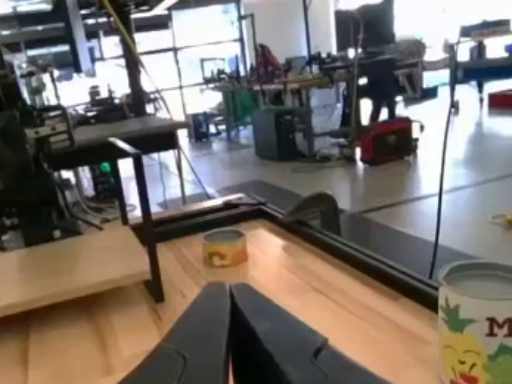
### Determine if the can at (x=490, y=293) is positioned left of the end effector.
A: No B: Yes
A: No

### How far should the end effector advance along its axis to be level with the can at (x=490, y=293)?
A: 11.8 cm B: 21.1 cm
B: 21.1 cm

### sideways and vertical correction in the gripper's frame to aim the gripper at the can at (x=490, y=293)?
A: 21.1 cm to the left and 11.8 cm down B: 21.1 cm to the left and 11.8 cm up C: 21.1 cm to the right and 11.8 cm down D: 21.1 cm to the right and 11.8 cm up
C: 21.1 cm to the right and 11.8 cm down

